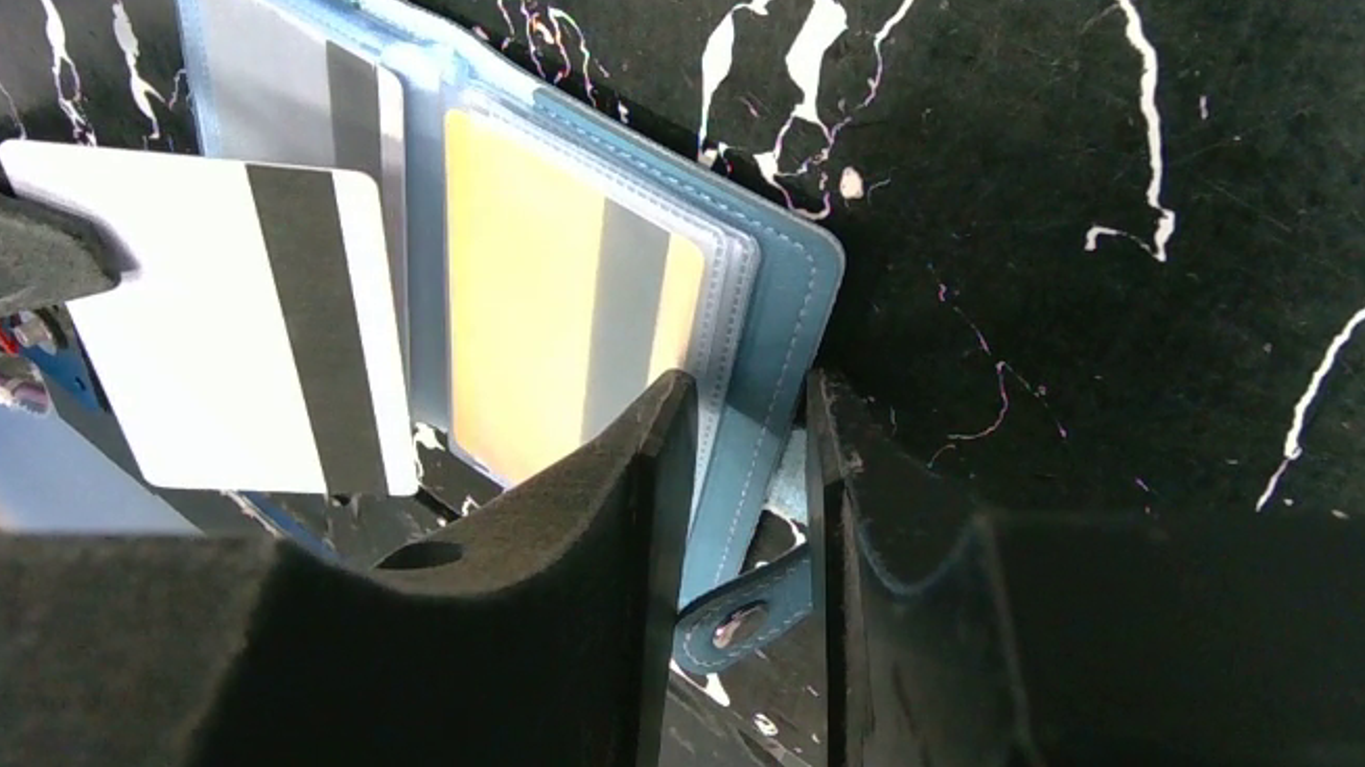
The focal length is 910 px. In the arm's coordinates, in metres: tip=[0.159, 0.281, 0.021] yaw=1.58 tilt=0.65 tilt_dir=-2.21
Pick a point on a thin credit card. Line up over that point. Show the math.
Thin credit card: pixel (241, 335)
Spot straight below the gripper: (751, 385)
Offset right in the picture ≈ -0.086 m
Offset up in the picture ≈ 0.002 m
Picture right, in the arm's axes = (cos(yaw), sin(yaw)) = (cos(1.58), sin(1.58)) = (-0.009, 1.000)
Picture up, in the arm's axes = (-sin(yaw), cos(yaw)) = (-1.000, -0.009)
Move = offset right · picture right + offset up · picture up = -0.086 · (-0.009, 1.000) + 0.002 · (-1.000, -0.009) = (-0.001, -0.086) m
Target = tip + move = (0.159, 0.281) + (-0.001, -0.086) = (0.158, 0.195) m
Distance to move = √((-0.001)² + (-0.086)²) = 0.086 m
Lined up already (within 0.02 m)? 0.086 ≥ 0.02, so no
